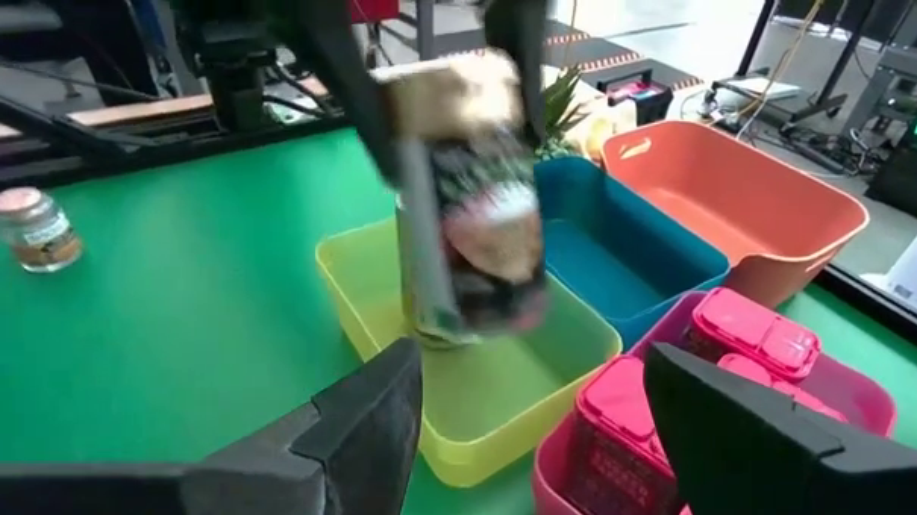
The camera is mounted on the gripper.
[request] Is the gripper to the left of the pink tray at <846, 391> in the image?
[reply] yes
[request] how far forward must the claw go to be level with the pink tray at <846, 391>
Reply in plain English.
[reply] Looks like 146 mm.
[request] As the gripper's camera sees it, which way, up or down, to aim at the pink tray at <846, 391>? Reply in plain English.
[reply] Move the hand down.
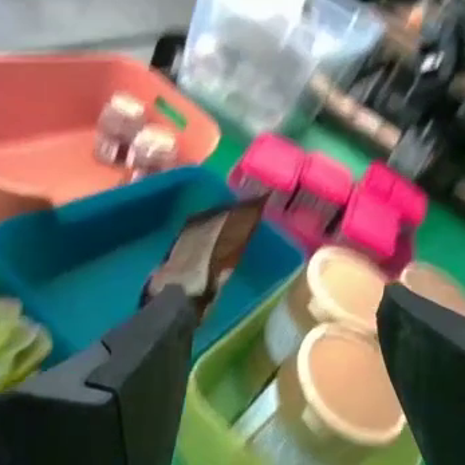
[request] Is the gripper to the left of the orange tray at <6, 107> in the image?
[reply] no
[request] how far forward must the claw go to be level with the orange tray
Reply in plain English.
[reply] Looks like 292 mm.
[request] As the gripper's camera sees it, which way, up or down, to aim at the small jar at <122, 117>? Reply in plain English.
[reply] Move the hand up.
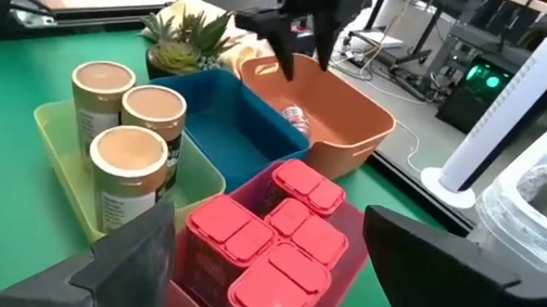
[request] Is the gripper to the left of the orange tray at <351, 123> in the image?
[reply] yes
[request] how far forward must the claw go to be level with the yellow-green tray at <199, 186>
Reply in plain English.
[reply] Looks like 242 mm.
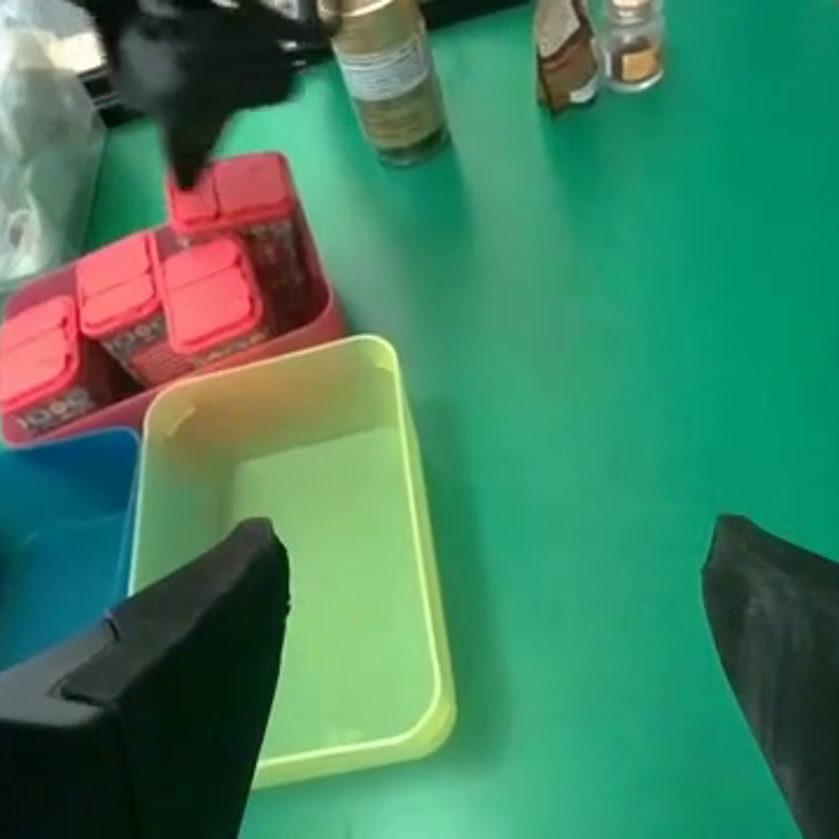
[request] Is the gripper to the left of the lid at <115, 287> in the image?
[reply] no
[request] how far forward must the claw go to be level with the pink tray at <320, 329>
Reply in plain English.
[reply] Looks like 286 mm.
